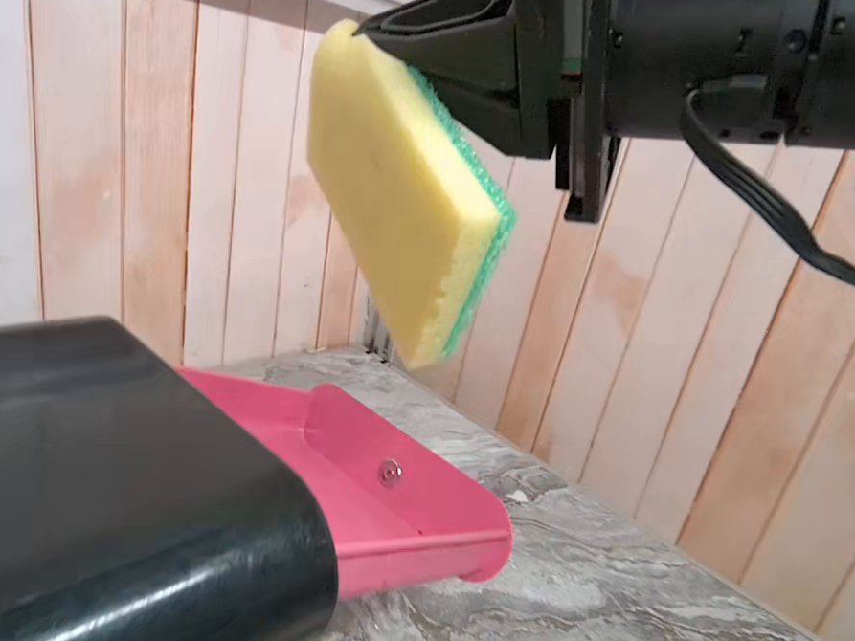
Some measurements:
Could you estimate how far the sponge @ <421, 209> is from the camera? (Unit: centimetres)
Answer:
22.2
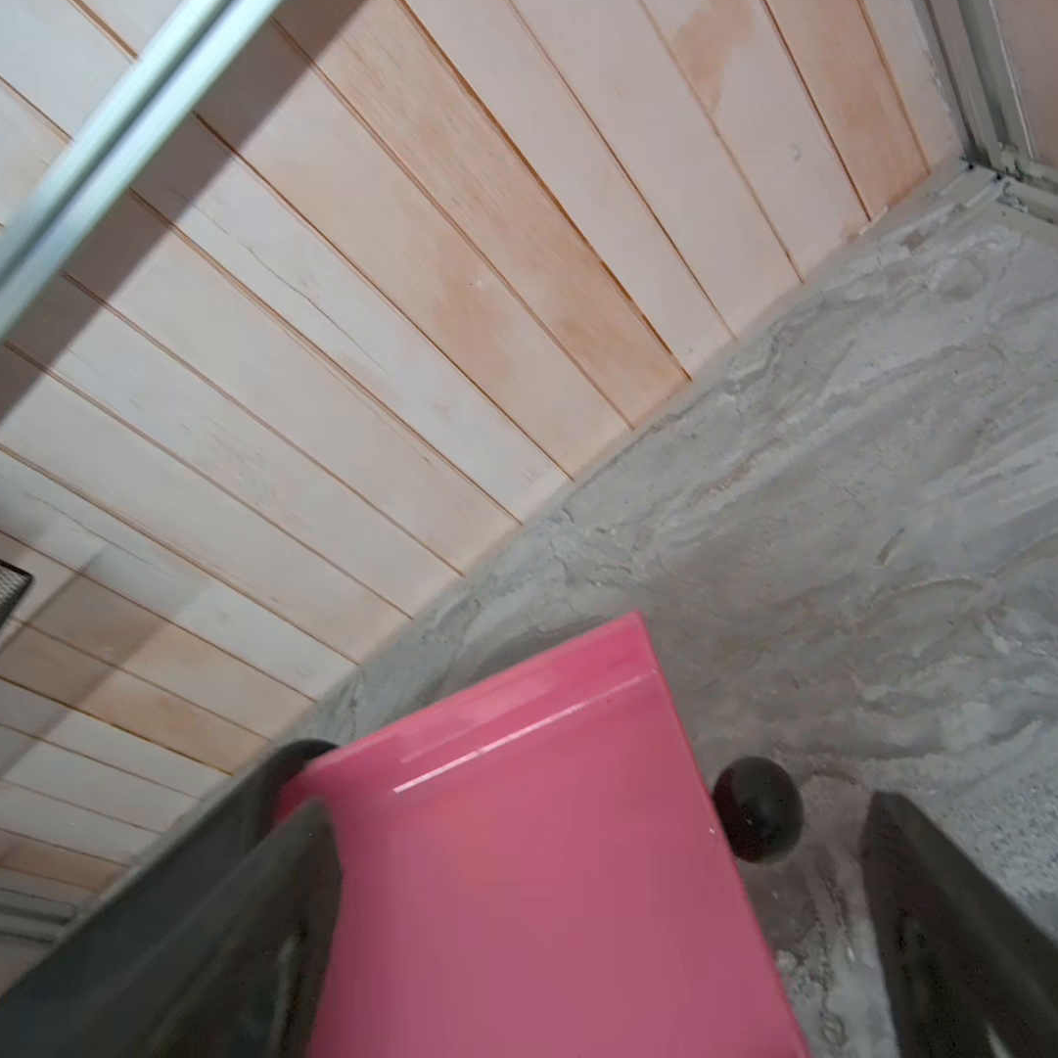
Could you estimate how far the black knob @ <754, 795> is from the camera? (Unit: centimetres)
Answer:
21.9
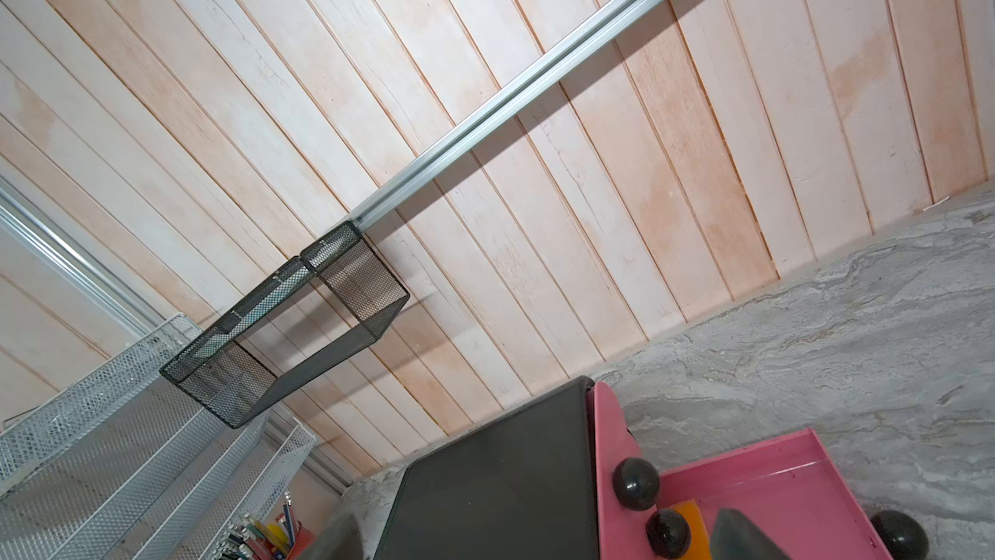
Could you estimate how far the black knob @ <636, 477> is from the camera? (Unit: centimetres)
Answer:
26.7
